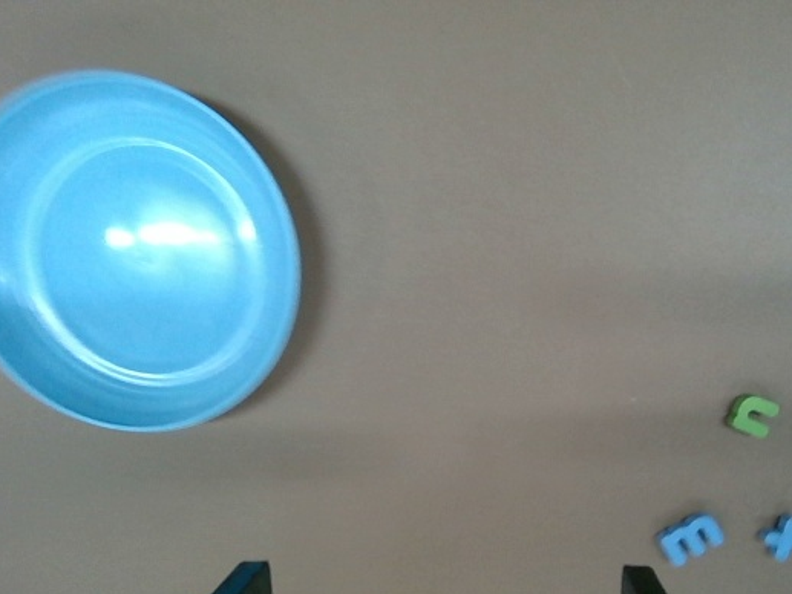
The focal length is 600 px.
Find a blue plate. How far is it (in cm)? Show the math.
Pixel: (146, 267)
Edge pixels: (143, 430), (144, 78)
Span in the image = √((144 - 143)² + (430 - 78)²) = 352 px
Physical span ≈ 19.6 cm
Distance from the camera = focal length · physical span / span in the image = 600 · 19.6 / 352 = 33.4 cm
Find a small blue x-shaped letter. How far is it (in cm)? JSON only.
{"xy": [782, 539], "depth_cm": 38.3}
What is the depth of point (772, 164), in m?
0.344
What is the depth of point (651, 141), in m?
0.341
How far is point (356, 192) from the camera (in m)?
0.347
